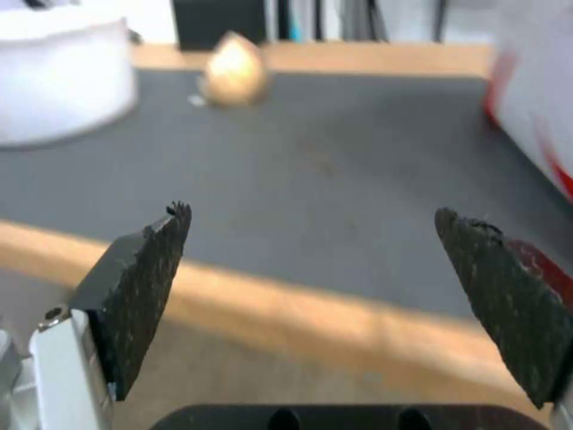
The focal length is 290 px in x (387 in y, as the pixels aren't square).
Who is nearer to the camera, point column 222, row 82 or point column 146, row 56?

point column 222, row 82

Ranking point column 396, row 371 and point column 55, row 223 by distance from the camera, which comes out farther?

point column 55, row 223

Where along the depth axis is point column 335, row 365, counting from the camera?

17.9 centimetres

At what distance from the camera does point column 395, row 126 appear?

33.9 centimetres

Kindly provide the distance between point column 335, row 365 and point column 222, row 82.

31.3 centimetres

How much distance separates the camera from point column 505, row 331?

8.6 centimetres

